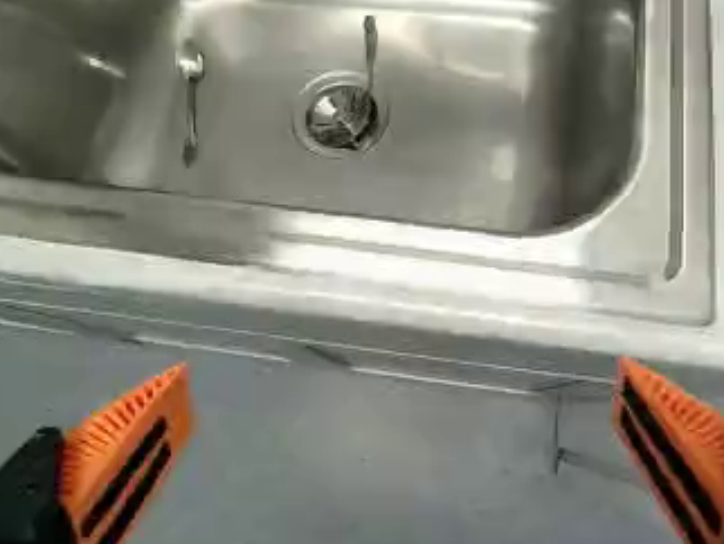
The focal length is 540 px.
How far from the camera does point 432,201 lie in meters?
0.57

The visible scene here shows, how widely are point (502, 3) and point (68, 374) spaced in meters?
1.12

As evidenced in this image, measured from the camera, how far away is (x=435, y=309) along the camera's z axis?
0.33 meters

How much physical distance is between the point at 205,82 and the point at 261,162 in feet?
0.42

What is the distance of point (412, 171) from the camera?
584 mm

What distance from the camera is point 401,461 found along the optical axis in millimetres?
1070

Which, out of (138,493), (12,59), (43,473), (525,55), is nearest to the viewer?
(43,473)

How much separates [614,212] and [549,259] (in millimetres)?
52

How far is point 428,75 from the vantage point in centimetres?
61.0

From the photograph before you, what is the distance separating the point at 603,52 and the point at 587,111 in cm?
5.1

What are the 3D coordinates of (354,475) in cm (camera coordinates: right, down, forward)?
(-1.4, 40.1, 107.6)

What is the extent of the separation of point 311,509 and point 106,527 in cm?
101.5

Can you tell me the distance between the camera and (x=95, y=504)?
13.3cm

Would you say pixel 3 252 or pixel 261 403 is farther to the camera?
pixel 261 403

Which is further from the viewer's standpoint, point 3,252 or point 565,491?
point 565,491

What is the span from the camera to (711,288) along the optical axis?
0.31 meters

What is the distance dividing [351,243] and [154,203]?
141 mm

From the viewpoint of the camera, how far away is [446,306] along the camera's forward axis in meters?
0.33

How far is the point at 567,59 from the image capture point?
0.55 metres

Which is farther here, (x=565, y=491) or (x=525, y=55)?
(x=565, y=491)

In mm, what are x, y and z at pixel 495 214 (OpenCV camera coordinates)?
(140, -59, 551)

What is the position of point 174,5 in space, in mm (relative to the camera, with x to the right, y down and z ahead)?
(-225, -321, 652)

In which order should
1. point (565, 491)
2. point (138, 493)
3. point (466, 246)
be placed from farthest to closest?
1. point (565, 491)
2. point (466, 246)
3. point (138, 493)
